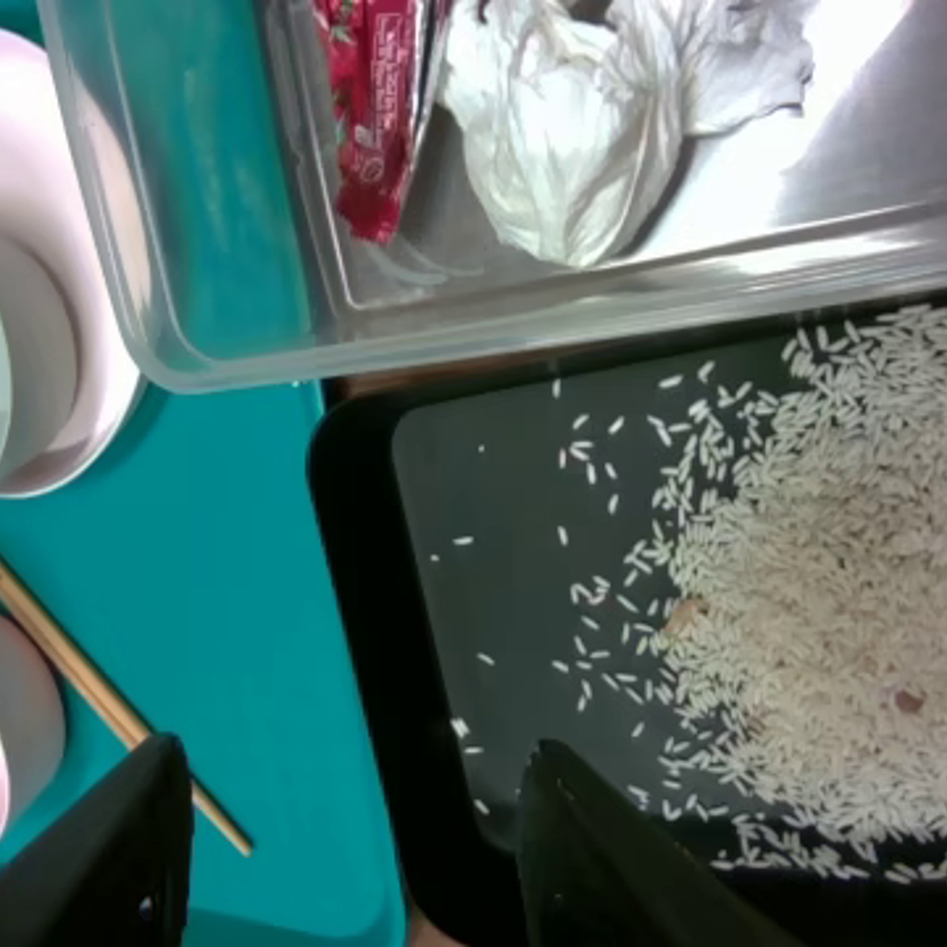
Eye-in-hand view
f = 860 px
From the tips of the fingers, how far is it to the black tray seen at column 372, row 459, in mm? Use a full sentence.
The Euclidean distance from the gripper fingertips to the black tray seen at column 372, row 459 is 201mm.

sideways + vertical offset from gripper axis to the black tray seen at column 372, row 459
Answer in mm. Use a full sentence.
The alignment correction needed for the black tray seen at column 372, row 459 in the gripper's frame is 6mm right and 47mm down.

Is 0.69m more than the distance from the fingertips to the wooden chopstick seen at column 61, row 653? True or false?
True

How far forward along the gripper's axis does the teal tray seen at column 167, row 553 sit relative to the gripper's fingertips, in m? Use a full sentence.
The along-axis distance from the fingertips to the teal tray seen at column 167, row 553 works out to 0.237m.

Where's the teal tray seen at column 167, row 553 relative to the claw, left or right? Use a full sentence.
To line up with the teal tray seen at column 167, row 553, the gripper must shift left.

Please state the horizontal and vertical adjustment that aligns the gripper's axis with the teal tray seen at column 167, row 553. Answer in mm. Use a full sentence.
The alignment correction needed for the teal tray seen at column 167, row 553 in the gripper frame is 78mm left and 108mm down.

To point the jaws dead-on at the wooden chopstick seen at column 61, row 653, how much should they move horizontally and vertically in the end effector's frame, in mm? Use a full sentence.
The sideways and vertical offset from the gripper's axis to the wooden chopstick seen at column 61, row 653 is 134mm left and 167mm down.

